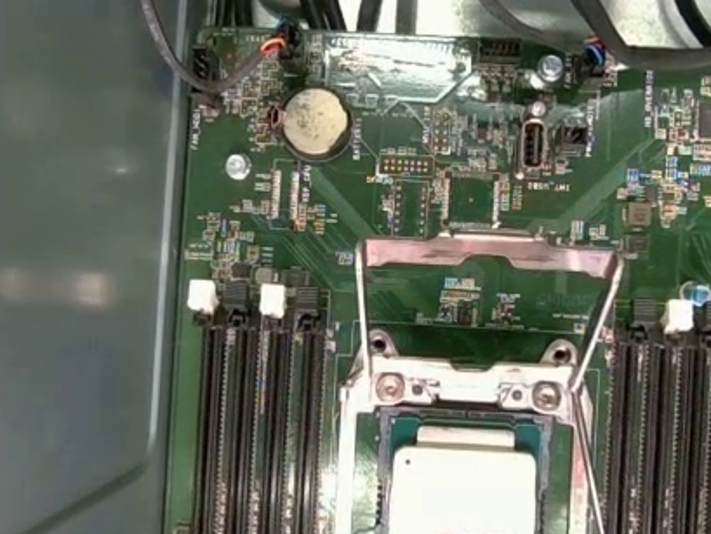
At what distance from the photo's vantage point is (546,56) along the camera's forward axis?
0.681 feet

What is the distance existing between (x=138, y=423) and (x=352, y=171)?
96 millimetres

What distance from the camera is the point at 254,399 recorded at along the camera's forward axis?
0.694 feet

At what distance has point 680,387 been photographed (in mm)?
196

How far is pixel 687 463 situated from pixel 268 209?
0.486 ft

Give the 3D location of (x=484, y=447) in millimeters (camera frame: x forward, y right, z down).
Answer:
(199, 38, 53)

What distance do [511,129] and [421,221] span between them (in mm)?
40

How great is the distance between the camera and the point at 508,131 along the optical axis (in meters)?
0.209

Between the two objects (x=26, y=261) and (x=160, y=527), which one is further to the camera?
(x=160, y=527)

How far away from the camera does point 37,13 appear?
14.4cm

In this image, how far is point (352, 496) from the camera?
0.208m

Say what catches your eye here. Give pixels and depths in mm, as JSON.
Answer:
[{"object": "green circuit board", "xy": [440, 180], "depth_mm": 210}, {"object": "chip", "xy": [461, 496], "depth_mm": 198}, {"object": "cover", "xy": [491, 253], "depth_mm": 201}, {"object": "socket", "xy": [477, 390], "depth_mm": 201}]

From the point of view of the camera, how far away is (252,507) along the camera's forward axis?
0.695 ft

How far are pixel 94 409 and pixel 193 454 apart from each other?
0.155ft

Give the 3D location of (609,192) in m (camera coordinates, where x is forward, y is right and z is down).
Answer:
(0.204, 0.078, -0.023)

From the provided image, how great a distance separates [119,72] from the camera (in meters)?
0.180
